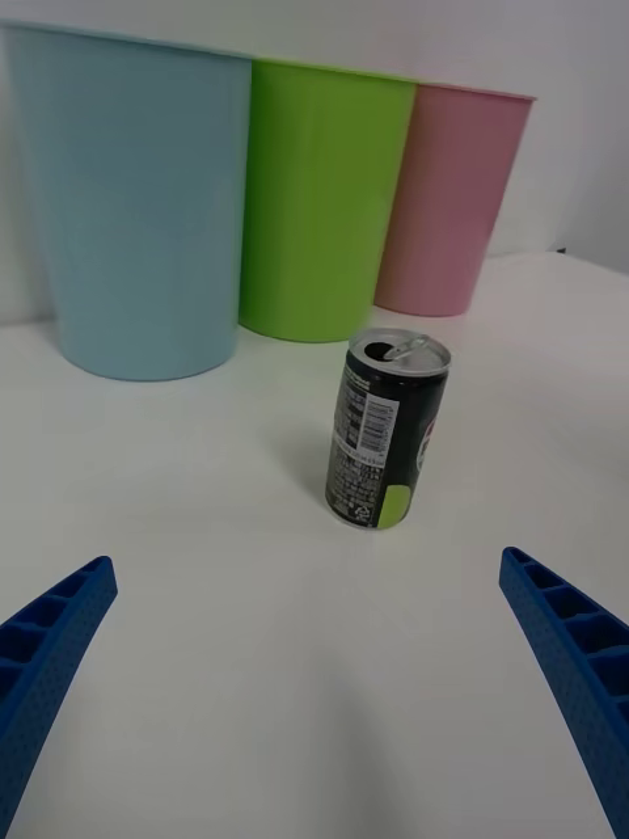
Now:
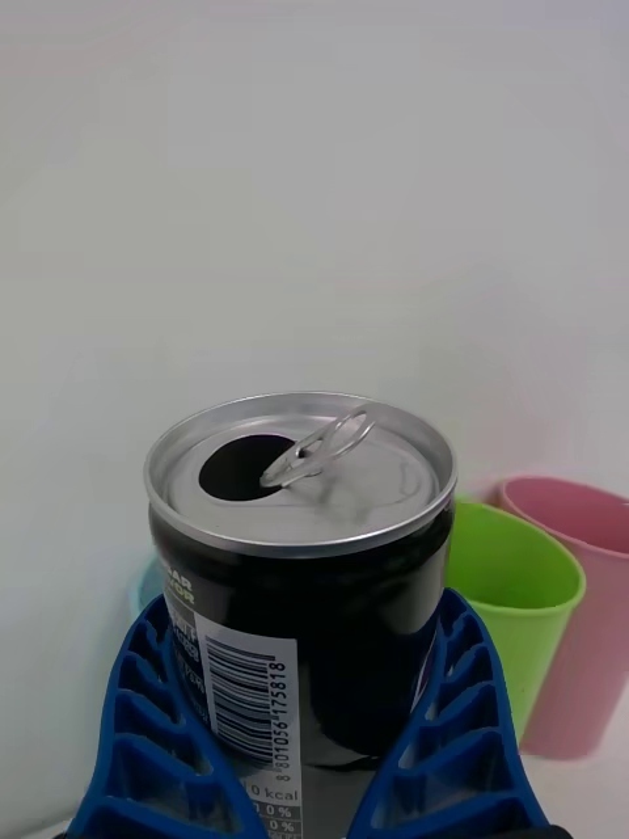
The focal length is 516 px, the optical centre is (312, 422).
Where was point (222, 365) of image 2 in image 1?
out of view
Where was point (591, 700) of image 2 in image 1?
[452, 252]
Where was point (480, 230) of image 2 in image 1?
out of view
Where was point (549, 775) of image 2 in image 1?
[419, 321]
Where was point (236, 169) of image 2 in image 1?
out of view
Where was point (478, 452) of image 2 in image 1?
[354, 24]
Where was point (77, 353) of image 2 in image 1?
out of view
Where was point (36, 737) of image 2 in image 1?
out of view
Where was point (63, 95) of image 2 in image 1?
out of view
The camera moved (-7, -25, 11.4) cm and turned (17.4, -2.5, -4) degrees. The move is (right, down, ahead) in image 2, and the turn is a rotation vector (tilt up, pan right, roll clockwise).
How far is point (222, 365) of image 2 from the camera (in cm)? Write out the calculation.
Match in image 1: out of view, so can't triangulate
Depth ≈ 31.8 cm
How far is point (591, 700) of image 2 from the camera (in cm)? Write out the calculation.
Match in image 1: (452, 252)
Lens distortion: small
With the camera's turn undone = (452, 252) rotated by (-17.4, 2.5, 4) degrees = (475, 424)
Disparity in y = 424 - 700 = -276 px
Pixels from centre = 424 - 422 = 2 px
Depth = (focal length * move down - pixels from centre * move ahead) / disparity = (516 * (-25) - 2 * 11.4) / (-276) = (-12900 - 22.8) / (-276) = -12922.8 / (-276) = 46.8 cm
